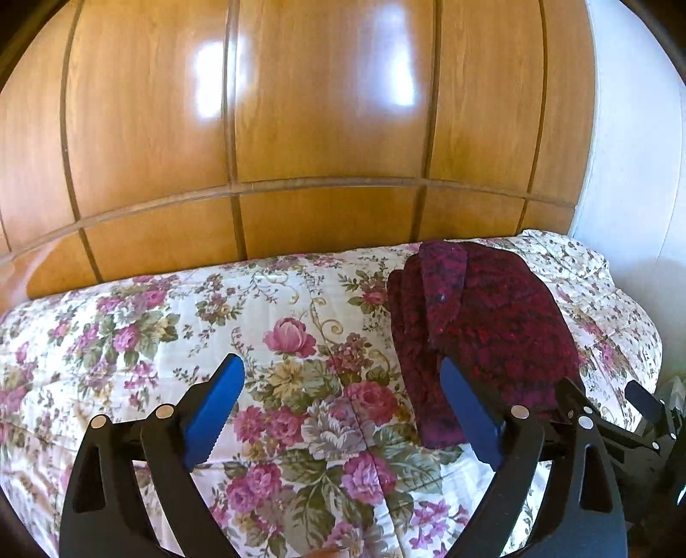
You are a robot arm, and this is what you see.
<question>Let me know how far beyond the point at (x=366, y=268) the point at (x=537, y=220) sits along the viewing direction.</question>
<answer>204 millimetres</answer>
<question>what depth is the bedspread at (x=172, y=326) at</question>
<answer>326 millimetres</answer>
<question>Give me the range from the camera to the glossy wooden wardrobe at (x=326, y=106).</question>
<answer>387 millimetres</answer>
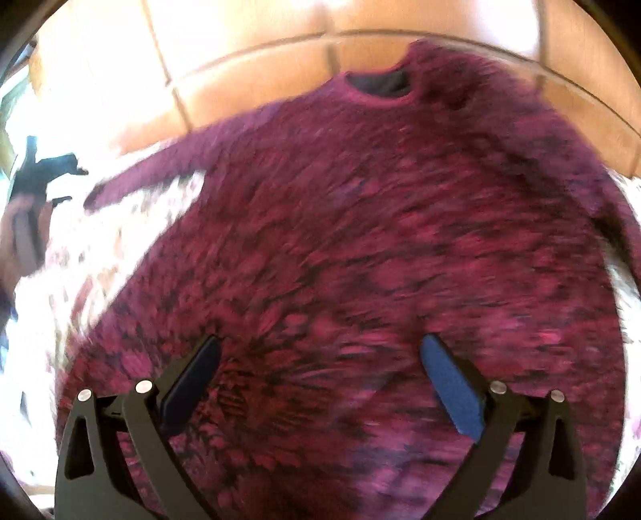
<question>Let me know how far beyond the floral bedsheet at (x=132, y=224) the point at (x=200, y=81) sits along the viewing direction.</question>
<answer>142 millimetres</answer>
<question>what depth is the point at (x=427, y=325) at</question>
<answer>112 millimetres</answer>
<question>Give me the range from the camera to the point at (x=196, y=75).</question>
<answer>348 millimetres</answer>
